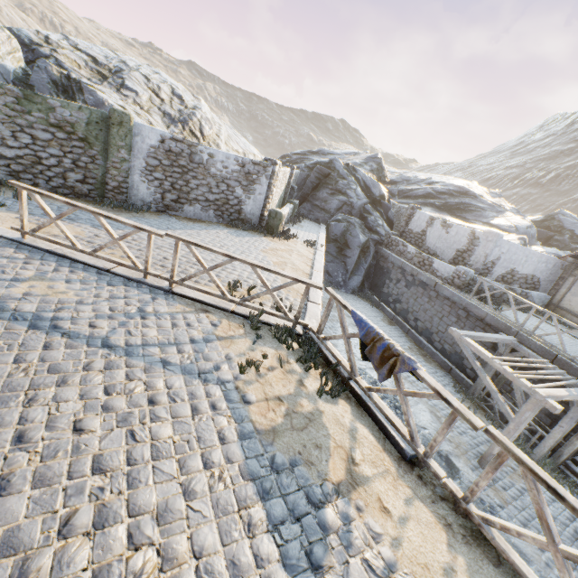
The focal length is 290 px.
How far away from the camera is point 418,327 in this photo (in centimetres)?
1587

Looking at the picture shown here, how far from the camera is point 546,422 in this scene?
10.3m

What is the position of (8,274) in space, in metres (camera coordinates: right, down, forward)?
(-5.14, -0.27, 5.30)

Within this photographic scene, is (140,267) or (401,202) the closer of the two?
(140,267)

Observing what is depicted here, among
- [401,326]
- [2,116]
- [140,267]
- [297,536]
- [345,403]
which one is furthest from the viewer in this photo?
[401,326]

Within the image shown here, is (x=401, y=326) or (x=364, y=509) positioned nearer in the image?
(x=364, y=509)

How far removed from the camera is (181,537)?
2.61 meters

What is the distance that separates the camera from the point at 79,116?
9375 mm

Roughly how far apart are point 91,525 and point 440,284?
16109 millimetres

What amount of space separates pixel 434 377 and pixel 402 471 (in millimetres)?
10373

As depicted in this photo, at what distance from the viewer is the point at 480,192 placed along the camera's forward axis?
2941cm

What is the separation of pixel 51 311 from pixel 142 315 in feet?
4.41

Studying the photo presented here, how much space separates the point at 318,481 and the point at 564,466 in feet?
38.1

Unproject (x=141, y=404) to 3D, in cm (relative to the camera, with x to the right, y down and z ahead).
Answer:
(-189, 147, 370)

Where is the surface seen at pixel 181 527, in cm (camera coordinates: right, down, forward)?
(-99, 221, 267)

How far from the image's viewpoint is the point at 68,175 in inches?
392

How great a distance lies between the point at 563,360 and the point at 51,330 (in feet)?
47.8

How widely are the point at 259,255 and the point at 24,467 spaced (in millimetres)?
8499

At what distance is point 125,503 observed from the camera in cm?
271

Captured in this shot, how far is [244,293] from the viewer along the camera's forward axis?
741 cm

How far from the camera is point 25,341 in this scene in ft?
13.3

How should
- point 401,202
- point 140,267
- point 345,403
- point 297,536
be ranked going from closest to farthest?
1. point 297,536
2. point 345,403
3. point 140,267
4. point 401,202
